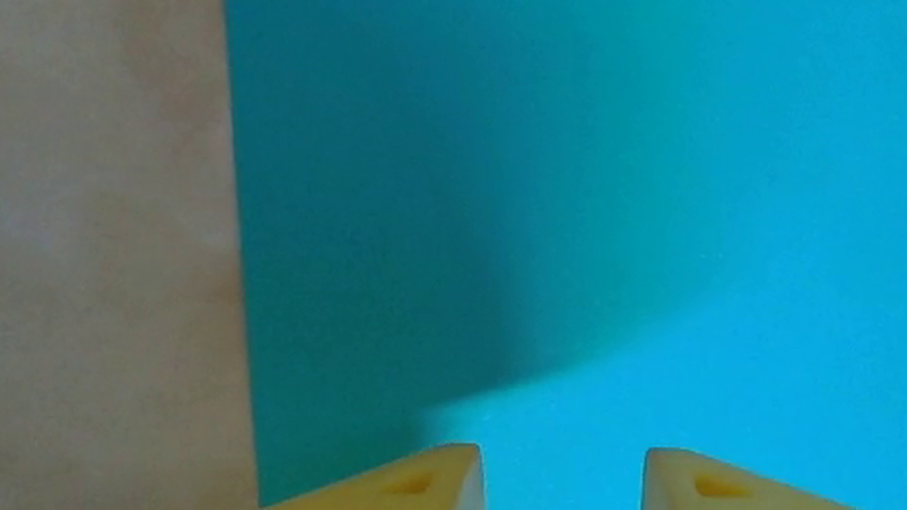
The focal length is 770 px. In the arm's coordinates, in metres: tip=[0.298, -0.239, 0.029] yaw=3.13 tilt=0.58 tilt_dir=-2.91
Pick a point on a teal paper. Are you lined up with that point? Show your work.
Teal paper: pixel (694, 73)
Spot straight below the gripper: (504, 422)
Error right in the image ~ 0.028 m
Error up in the image ~ 0.045 m
Image right, in the arm's axes = (cos(yaw), sin(yaw)) = (cos(3.13), sin(3.13)) = (-1.000, 0.012)
Image up, in the arm's axes = (-sin(yaw), cos(yaw)) = (-0.012, -1.000)
Move = error right * image right + error up * image up = 0.028 * (-1.000, 0.012) + 0.045 * (-0.012, -1.000) = (-0.029, -0.045) m
Target = tip + move = (0.298, -0.239) + (-0.029, -0.045) = (0.269, -0.284) m
Distance to move = sqrt((-0.029)**2 + (-0.045)**2) = 0.054 m
Lined up (within 0.02 m)? 0.054 >= 0.02, so no
